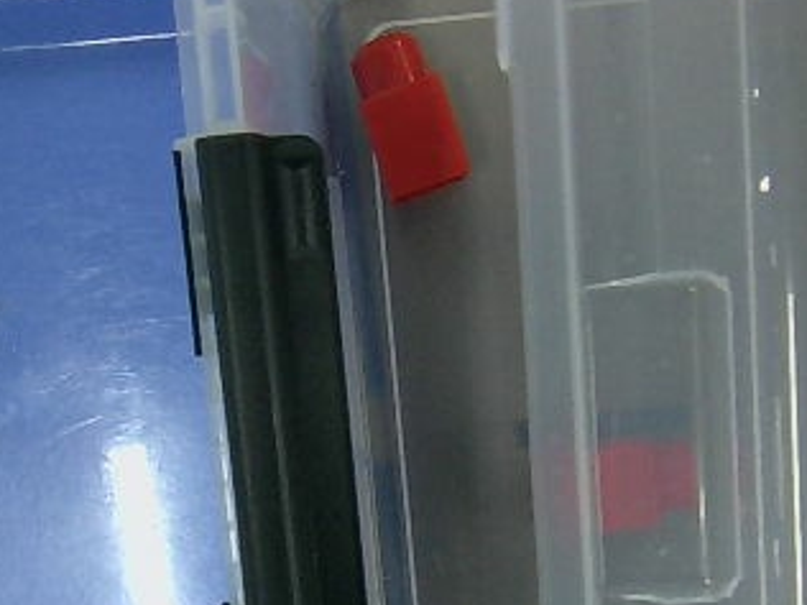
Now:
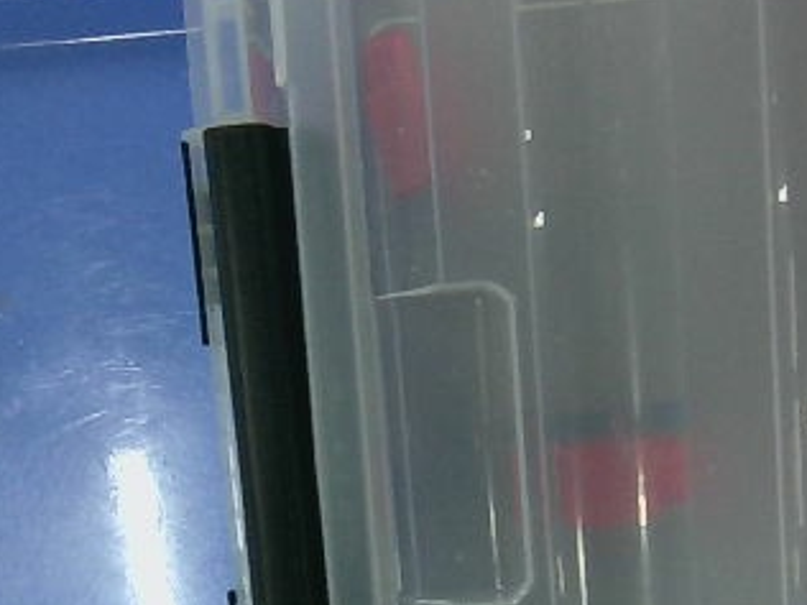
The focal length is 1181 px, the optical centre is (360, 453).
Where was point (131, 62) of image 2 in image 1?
[125, 65]
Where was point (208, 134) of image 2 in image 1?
[199, 143]
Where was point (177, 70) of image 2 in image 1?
[170, 76]
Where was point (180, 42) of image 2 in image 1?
[173, 47]
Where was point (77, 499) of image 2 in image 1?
[72, 505]
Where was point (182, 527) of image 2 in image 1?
[178, 533]
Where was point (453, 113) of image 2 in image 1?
moved
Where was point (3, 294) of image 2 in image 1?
out of view
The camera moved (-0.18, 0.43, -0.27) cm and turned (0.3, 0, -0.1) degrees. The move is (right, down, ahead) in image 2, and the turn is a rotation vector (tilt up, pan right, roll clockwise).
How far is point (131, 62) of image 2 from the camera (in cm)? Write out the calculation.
In image 1: (125, 65)
Lens distortion: small
Corrected for the turn = (125, 65) rotated by (-0.3, 0, 0.1) degrees = (126, 71)
Disparity in y = 71 - 62 = 9 px, too small to triangulate
Estimated depth ≈ 46.5 cm
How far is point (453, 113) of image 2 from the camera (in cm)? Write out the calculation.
In image 1: it moved, so can't triangulate
Estimated depth ≈ 30.2 cm
